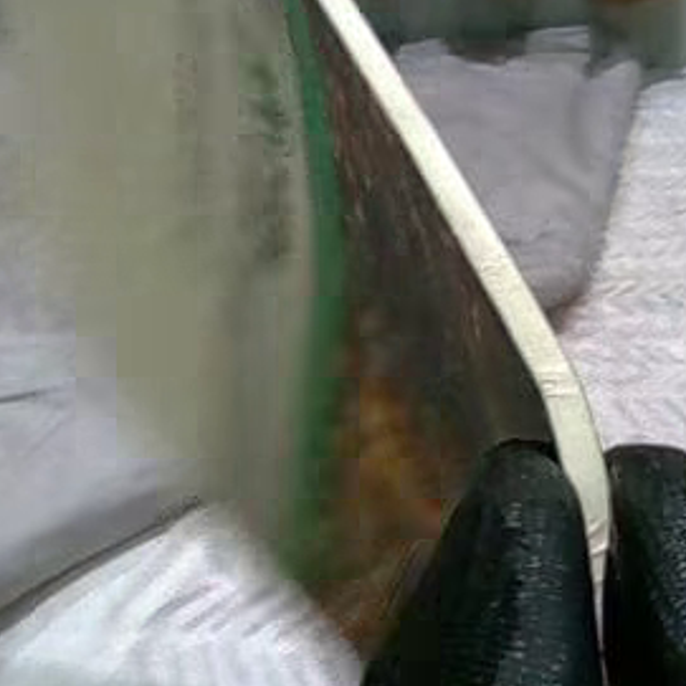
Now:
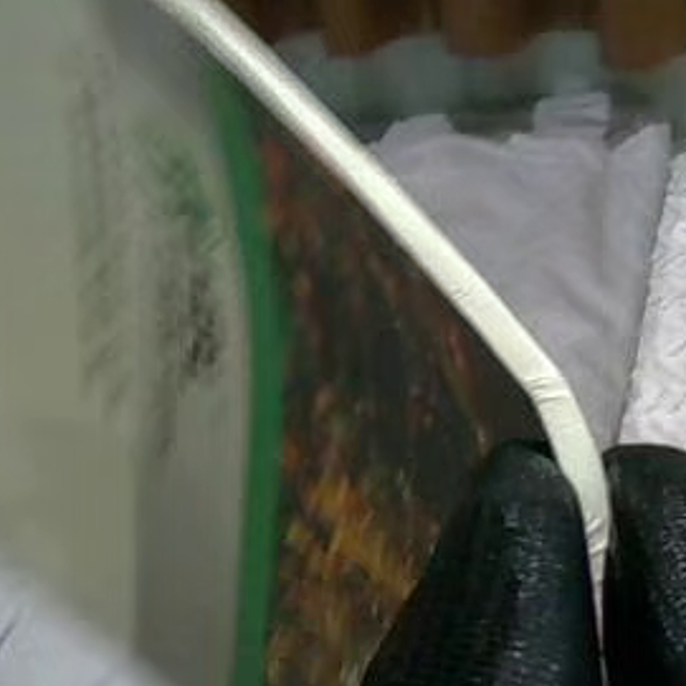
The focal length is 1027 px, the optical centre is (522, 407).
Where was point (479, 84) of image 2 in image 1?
[477, 12]
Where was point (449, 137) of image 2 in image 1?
[450, 58]
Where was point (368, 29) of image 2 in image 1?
out of view
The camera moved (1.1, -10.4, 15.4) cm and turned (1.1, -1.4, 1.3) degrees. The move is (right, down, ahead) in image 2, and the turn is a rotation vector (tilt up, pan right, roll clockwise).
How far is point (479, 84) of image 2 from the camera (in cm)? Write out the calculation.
Match in image 1: (477, 12)
Lens distortion: small
With the camera's turn undone = (477, 12) rotated by (-1.1, 1.4, -1.3) degrees = (494, 36)
Disparity in y = 36 - 84 = -48 px
Pixels from centre = 36 - 407 = -371 px
Depth = (focal length * move down - pixels from centre * move ahead) / disparity = (1027 * (-10.4) - (-371) * 15.4) / (-48) = (-10680.8 - (-5713.4)) / (-48) = -4967.4 / (-48) = 103.5 cm
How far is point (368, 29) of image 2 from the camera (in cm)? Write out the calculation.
Match in image 1: out of view, so can't triangulate
Depth by eye ~ 95.4 cm
